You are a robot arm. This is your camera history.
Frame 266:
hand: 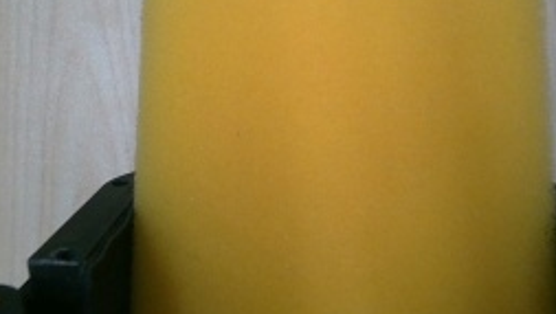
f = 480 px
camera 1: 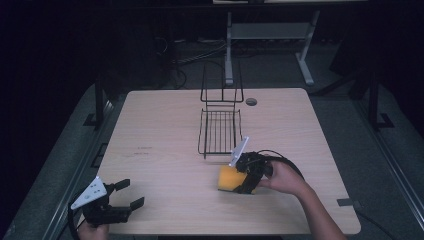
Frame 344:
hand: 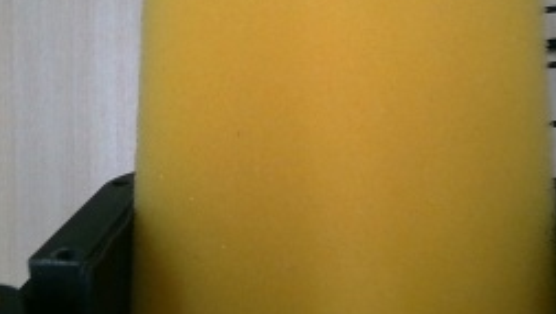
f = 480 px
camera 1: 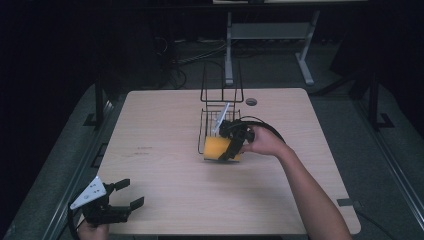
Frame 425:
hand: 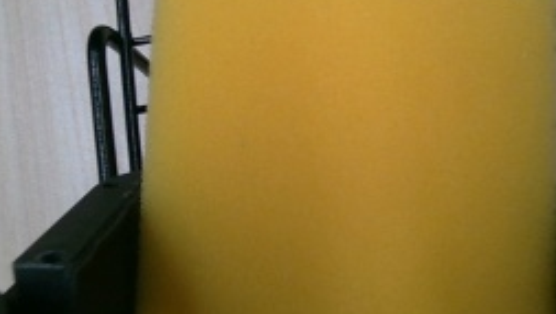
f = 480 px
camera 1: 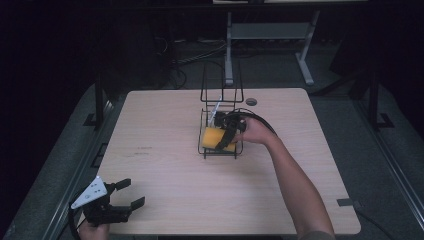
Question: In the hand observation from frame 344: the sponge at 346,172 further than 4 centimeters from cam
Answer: yep

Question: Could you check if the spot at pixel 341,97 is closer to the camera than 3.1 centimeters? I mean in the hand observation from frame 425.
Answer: nope

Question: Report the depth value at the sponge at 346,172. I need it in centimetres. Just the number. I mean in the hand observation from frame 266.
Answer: 6.6

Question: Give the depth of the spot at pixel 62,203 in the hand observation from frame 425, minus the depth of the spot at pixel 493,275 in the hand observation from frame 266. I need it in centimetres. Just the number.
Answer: 8.7

